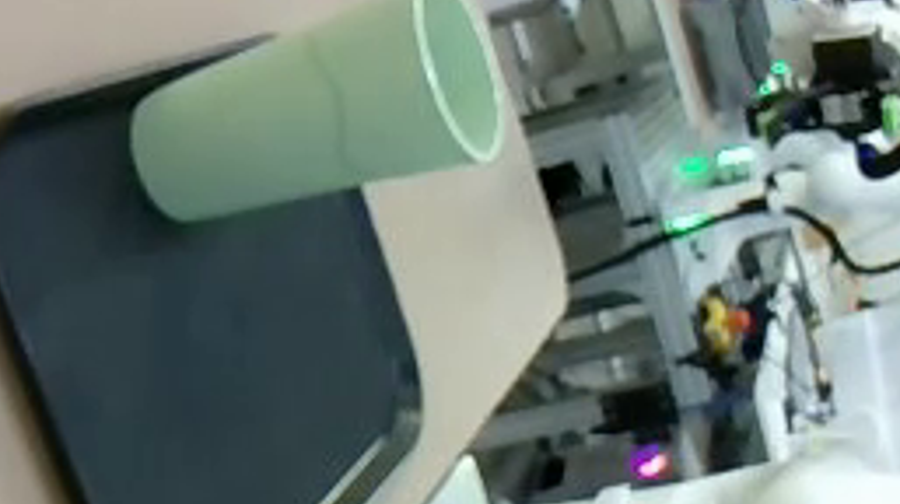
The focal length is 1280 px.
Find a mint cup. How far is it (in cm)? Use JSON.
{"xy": [383, 92], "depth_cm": 52.5}
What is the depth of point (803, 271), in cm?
298.9
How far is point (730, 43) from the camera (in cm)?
238.8
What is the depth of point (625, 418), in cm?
267.4
